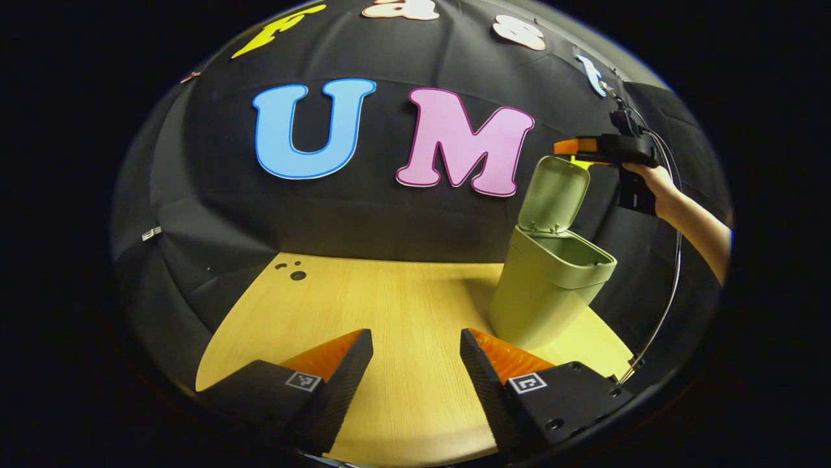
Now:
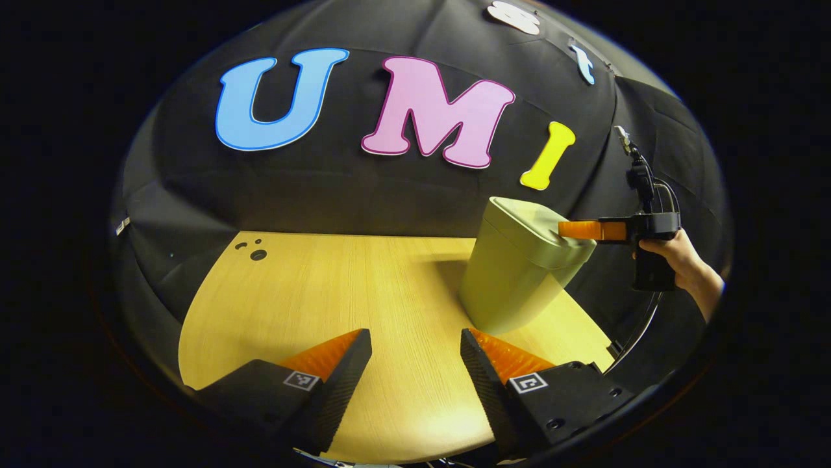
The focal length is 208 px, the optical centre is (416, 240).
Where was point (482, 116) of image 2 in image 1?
[505, 145]
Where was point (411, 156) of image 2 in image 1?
[442, 187]
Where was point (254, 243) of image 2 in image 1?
[294, 264]
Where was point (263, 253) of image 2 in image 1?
[303, 274]
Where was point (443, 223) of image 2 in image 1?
[474, 248]
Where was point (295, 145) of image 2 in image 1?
[334, 175]
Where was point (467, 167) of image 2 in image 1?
[494, 195]
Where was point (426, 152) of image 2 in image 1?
[455, 183]
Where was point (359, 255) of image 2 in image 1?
[395, 278]
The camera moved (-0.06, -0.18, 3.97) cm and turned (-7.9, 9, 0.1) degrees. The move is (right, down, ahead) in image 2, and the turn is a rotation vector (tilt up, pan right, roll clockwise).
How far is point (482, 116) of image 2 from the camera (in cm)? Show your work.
Same point in image 1: (505, 145)
Lens distortion: too large to triangulate
Estimated depth ≈ 40.8 cm
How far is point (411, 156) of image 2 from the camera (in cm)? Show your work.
Same point in image 1: (442, 187)
Lens distortion: too large to triangulate
Estimated depth ≈ 46.5 cm
